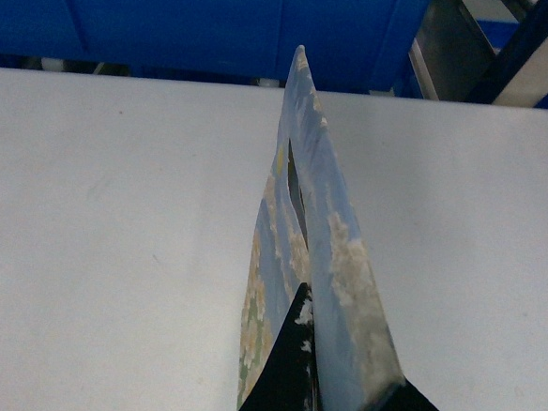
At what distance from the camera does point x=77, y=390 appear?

Approximately 8 inches

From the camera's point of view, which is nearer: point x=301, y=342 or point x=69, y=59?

Point x=301, y=342

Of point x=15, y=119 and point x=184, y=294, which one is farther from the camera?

Point x=15, y=119

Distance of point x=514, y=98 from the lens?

Approximately 13 inches

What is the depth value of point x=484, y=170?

Approximately 11 inches

